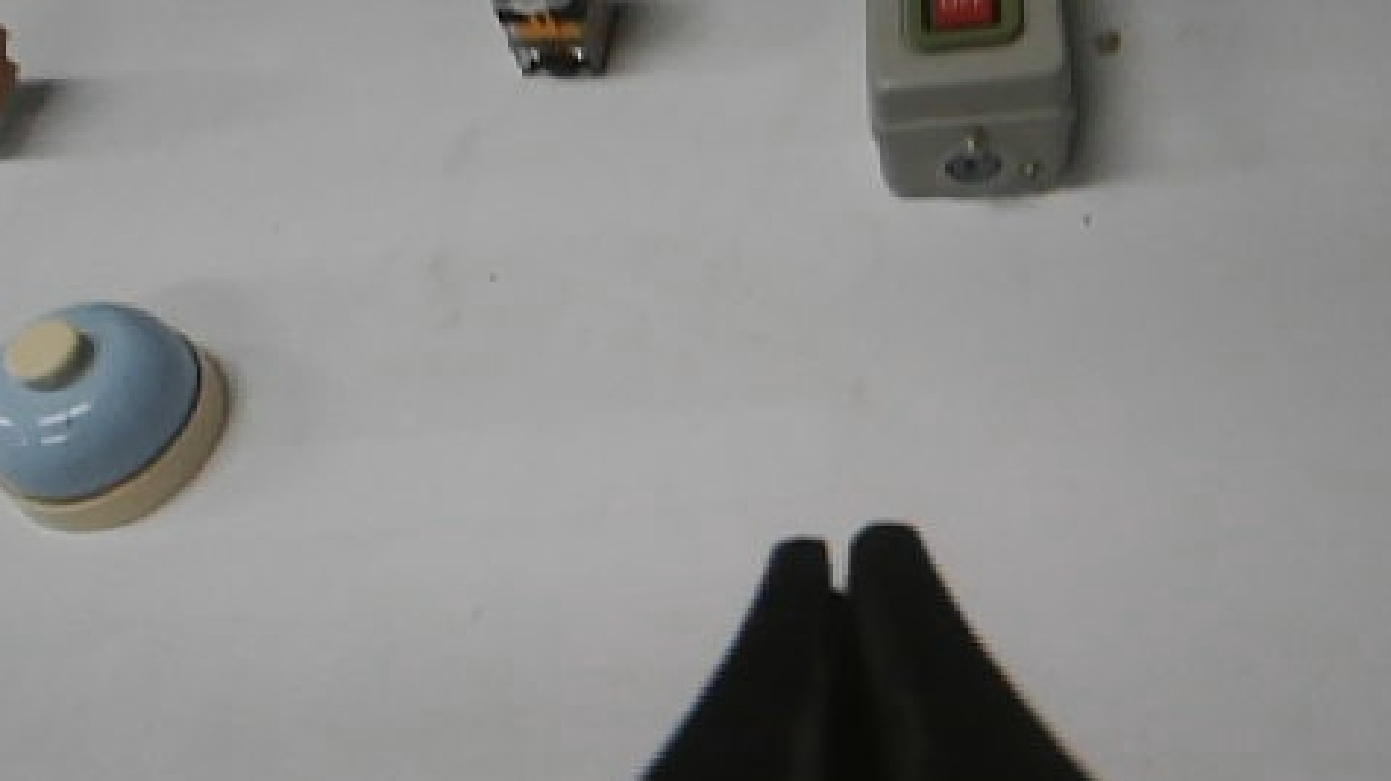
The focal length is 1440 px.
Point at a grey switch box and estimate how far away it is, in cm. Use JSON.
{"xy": [969, 54], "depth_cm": 40.9}
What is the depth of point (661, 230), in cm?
44.8
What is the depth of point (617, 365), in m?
0.42
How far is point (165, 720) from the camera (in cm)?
36.6
